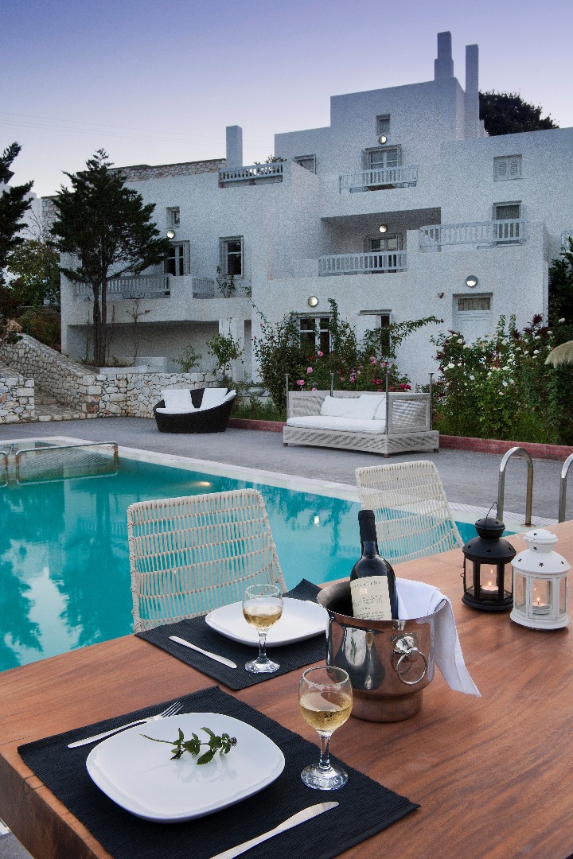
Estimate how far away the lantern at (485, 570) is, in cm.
186.7
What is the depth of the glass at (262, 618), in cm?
148.5
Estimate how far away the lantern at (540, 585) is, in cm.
173.9
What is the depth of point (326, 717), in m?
1.053
